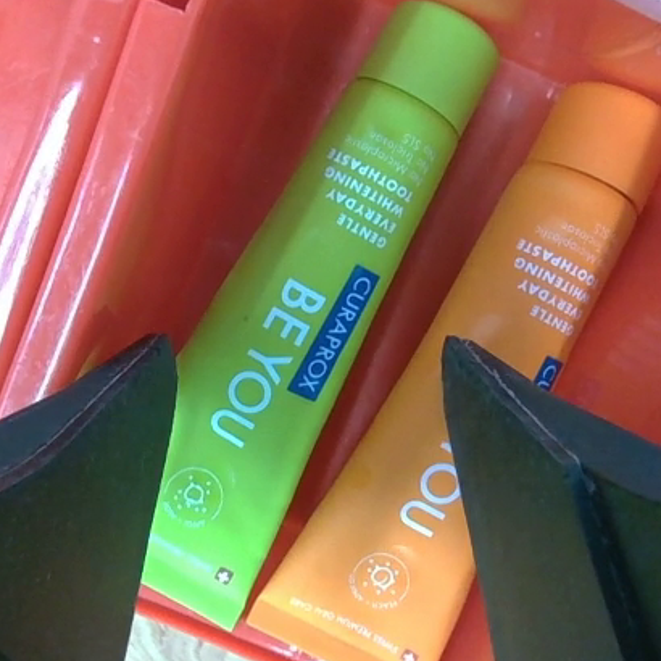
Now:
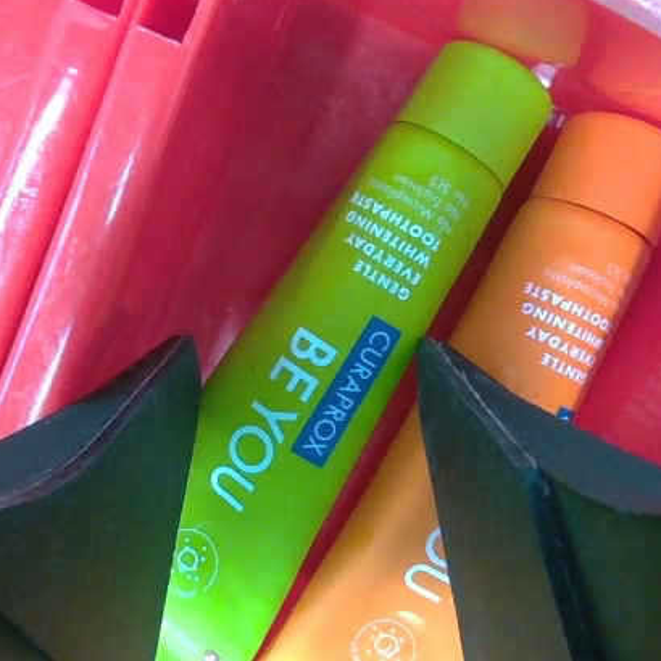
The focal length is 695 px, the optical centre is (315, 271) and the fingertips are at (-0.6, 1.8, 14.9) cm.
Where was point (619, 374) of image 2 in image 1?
[605, 326]
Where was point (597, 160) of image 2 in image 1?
[586, 126]
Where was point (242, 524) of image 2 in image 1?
[244, 459]
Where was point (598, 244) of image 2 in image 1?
[586, 204]
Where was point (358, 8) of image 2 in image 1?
out of view
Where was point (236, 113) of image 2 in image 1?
[247, 88]
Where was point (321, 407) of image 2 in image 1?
[313, 349]
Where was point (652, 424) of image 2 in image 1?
[633, 370]
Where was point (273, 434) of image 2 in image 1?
[270, 377]
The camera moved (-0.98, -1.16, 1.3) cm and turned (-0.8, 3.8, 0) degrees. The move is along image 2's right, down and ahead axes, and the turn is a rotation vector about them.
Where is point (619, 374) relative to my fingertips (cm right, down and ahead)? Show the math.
Same point in image 1: (605, 326)
Lens distortion: small
Without the rotation = (605, 326) rotated by (0.8, -3.8, 0) degrees = (552, 315)
Parallax in x = 552 - 619 = -67 px
Pixels from centre = 552 - 315 = 237 px
Depth = (focal length * move right - pixels from centre * move ahead) / parallax = (695 * (-0.98) - 237 * 1.3) / (-67) = (-681.1 - 308.1) / (-67) = -989.2 / (-67) = 14.8 cm
Right of the camera = (x - centre x) * depth / focal length = (619 - 315) * 14.8 / 695 = 6.5 cm
Down from the camera = (y - centre y) * depth / focal length = (374 - 271) * 14.8 / 695 = 2.2 cm
Offset = (right, down, depth) - fingertips = (6.5, 2.2, 14.8) - (-0.6, 1.8, 14.9) = (7.1, 0.4, -0.1) cm
Would closing now pinch that exact spot? no
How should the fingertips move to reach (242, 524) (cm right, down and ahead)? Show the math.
Same point in image 1: (244, 459)
Lens distortion: small
Without the rotation = (244, 459) rotated by (0.8, -3.8, 0) degrees = (197, 450)
Parallax in y = 450 - 524 = -74 px
Pixels from centre = 450 - 271 = 179 px
Depth = (focal length * move down - pixels from centre * move ahead) / parallax = (695 * (-1.16) - 179 * 1.3) / (-74) = (-806.2 - 232.7) / (-74) = -1038.9 / (-74) = 14.0 cm
Right of the camera = (x - centre x) * depth / focal length = (242 - 315) * 14.0 / 695 = -1.5 cm
Down from the camera = (y - centre y) * depth / focal length = (524 - 271) * 14.0 / 695 = 5.1 cm
Offset = (right, down, depth) - fingertips = (-1.5, 5.1, 14.0) - (-0.6, 1.8, 14.9) = (-0.9, 3.3, -0.9) cm
Would closing now pinch that exact spot? maybe
